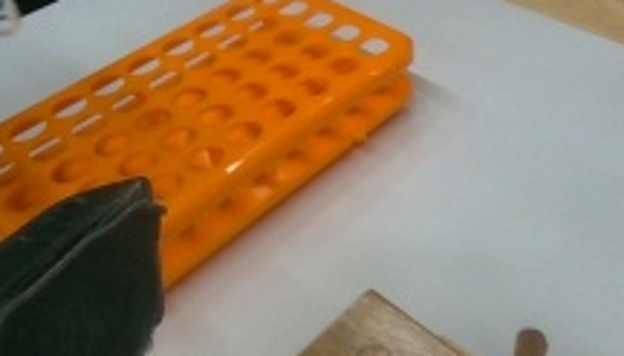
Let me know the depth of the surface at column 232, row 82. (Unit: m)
Somewhere near 0.345 m.

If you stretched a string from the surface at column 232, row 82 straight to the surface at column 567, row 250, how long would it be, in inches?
That's roughly 7.6 in.

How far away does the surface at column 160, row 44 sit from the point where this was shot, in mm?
Estimated at 372 mm.

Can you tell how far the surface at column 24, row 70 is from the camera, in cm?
It's about 46.8 cm away.

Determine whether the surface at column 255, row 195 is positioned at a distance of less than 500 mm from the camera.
Yes

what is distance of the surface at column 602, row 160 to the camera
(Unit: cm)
I'd say 31.8 cm.

